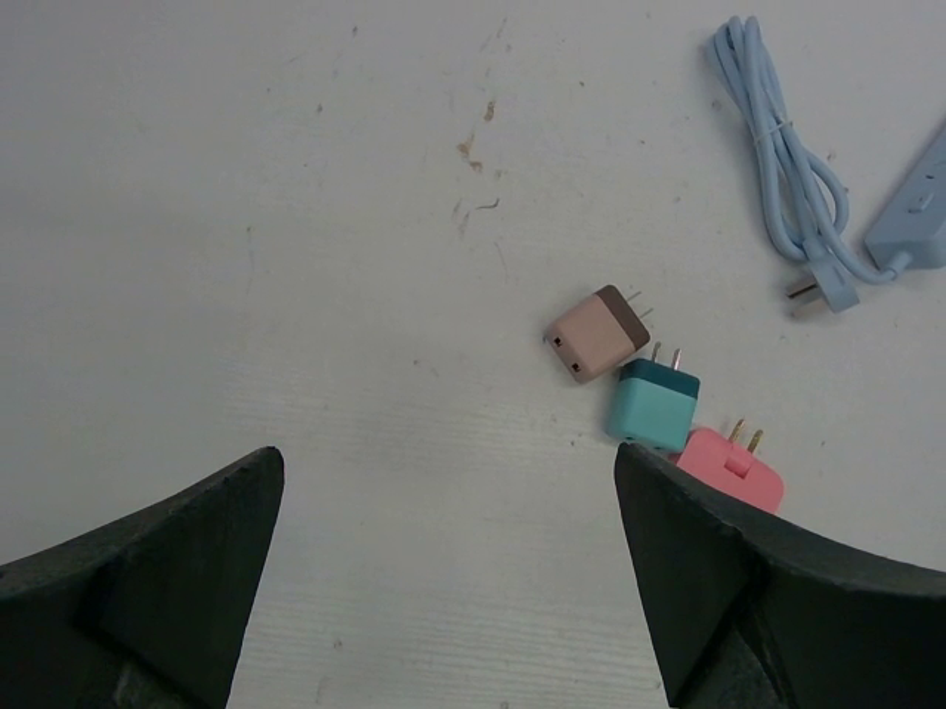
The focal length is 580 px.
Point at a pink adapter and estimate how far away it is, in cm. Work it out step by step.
Location: (717, 461)
Opposite edges: (690, 434), (781, 480)
Span in the image = sqrt((781 - 690)^2 + (480 - 434)^2) = 102 px
Physical span ≈ 6.0 cm
Distance from the camera = focal length * physical span / span in the image = 580 * 6.0 / 102 = 34.1 cm
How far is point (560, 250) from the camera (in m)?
0.357
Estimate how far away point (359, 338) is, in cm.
32.7
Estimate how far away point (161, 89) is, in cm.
34.3
